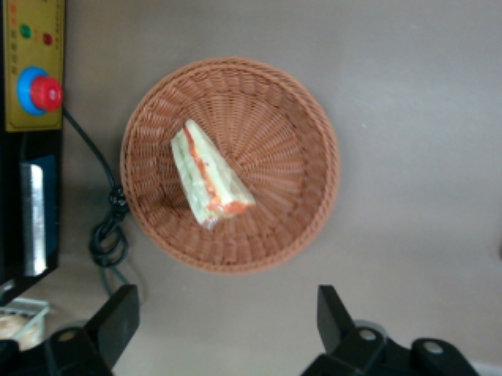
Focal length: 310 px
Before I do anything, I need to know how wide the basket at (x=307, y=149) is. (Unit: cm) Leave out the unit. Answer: 28.9
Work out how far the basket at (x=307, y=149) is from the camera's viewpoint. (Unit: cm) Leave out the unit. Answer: 42.8
